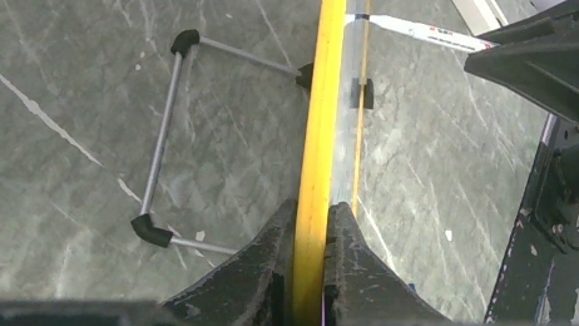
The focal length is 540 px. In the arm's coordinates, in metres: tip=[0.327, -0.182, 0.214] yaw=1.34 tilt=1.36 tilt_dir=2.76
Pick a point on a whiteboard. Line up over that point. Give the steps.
Whiteboard: pixel (322, 94)
Going straight down, the gripper lands at: (107, 300)
Offset right in the picture ≈ -0.018 m (measured parallel to the ground, though from here the point appears right of the landing spot)
Offset up in the picture ≈ 0.017 m
Picture right, in the arm's axes = (cos(yaw), sin(yaw)) = (cos(1.34), sin(1.34)) = (0.229, 0.973)
Picture up, in the arm's axes = (-sin(yaw), cos(yaw)) = (-0.973, 0.229)
Move = offset right × picture right + offset up × picture up = -0.018 × (0.229, 0.973) + 0.017 × (-0.973, 0.229) = (-0.021, -0.014) m
Goal = tip + move = (0.327, -0.182) + (-0.021, -0.014) = (0.306, -0.196) m
Length of the move = √((-0.021)² + (-0.014)²) = 0.025 m
Lined up already (within 0.02 m)? 0.025 ≥ 0.02, so no
